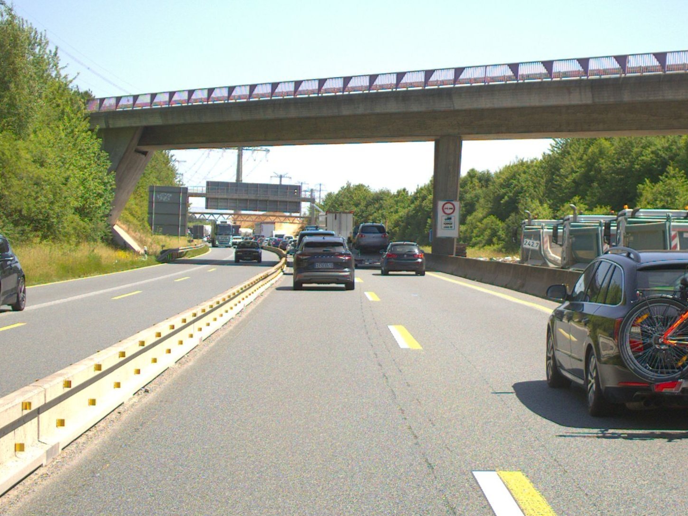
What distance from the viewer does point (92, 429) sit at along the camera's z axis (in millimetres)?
12105

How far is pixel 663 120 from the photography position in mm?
77079

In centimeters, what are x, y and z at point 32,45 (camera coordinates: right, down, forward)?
(-1333, -903, 7001)

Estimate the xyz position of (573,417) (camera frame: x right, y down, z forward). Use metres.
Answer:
(1.97, 1.36, 13.95)

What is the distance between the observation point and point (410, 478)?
10.4 metres

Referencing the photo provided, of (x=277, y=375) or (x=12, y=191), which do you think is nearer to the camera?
(x=277, y=375)

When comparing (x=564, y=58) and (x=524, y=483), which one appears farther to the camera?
(x=564, y=58)

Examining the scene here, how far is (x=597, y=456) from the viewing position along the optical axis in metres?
11.5

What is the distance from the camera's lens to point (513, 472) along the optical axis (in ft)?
35.0

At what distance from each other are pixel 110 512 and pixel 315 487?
141 centimetres

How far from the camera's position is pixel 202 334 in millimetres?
21786

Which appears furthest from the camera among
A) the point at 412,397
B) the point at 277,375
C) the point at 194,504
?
the point at 277,375

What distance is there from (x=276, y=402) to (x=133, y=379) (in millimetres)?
1326

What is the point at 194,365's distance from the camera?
19258 millimetres

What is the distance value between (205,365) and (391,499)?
9851mm

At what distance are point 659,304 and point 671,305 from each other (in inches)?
5.8

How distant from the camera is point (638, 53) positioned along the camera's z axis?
73.7 meters

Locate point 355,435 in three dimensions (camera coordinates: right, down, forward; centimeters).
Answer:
(9, 137, 1262)

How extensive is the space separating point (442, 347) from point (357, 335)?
120 inches

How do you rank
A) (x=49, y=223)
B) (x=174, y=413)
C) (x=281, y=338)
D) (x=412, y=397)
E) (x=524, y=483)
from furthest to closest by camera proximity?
(x=49, y=223) → (x=281, y=338) → (x=412, y=397) → (x=174, y=413) → (x=524, y=483)

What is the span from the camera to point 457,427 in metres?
13.1

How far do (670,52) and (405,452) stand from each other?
63.0 metres

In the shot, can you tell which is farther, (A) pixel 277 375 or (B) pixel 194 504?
(A) pixel 277 375
